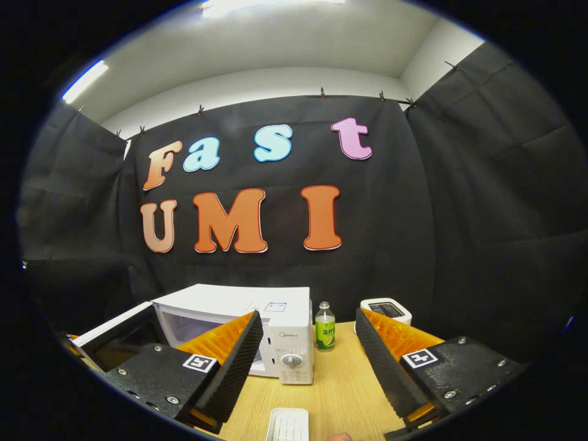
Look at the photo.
Seen from the camera, the spot at pixel (262, 116) lies at a depth of 93.5cm.
Between the spot at pixel (373, 82) and the spot at pixel (391, 255), the one lying at greater depth is the spot at pixel (373, 82).
Comparing the spot at pixel (284, 257) with the spot at pixel (255, 94), the nearer to the camera is the spot at pixel (284, 257).
